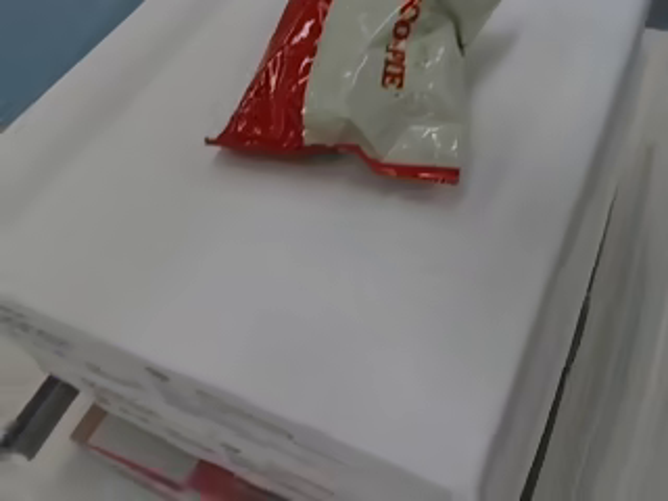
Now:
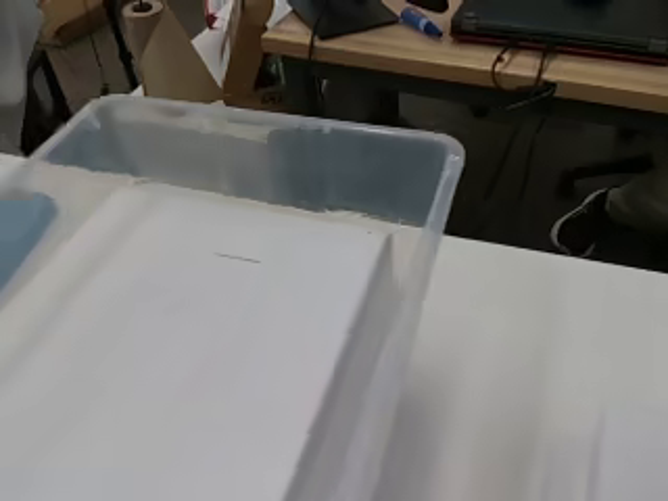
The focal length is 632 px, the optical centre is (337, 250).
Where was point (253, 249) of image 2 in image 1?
out of view
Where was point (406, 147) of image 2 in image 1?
out of view
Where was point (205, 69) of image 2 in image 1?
out of view
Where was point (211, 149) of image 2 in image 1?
out of view
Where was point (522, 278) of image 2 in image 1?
out of view
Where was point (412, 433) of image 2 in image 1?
[624, 243]
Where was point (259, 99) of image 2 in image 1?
out of view
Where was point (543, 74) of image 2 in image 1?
out of view
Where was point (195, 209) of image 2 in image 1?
out of view
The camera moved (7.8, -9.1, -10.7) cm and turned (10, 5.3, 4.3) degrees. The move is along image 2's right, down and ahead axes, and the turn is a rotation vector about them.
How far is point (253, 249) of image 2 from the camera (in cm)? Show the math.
In image 1: out of view, so can't triangulate
Depth ≈ 42.5 cm
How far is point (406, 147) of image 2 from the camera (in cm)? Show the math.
In image 1: out of view, so can't triangulate
Depth ≈ 43.1 cm
